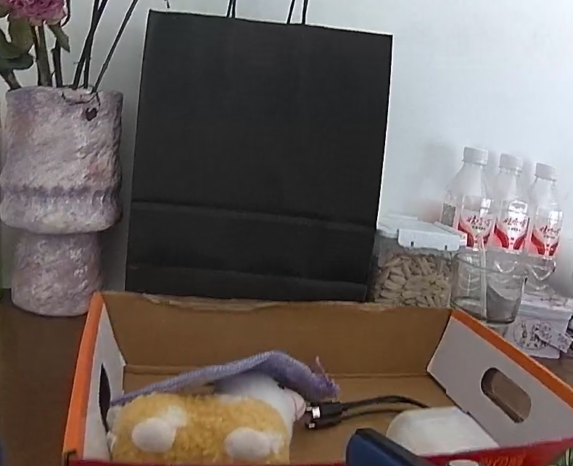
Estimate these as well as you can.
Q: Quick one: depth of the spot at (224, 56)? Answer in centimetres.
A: 52.3
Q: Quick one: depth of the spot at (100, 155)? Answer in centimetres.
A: 51.6
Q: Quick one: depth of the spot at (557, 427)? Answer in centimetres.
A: 33.4
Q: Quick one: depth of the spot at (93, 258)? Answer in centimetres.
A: 54.9
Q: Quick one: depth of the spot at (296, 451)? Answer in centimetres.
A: 34.9
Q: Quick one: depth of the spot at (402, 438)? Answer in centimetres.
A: 32.1
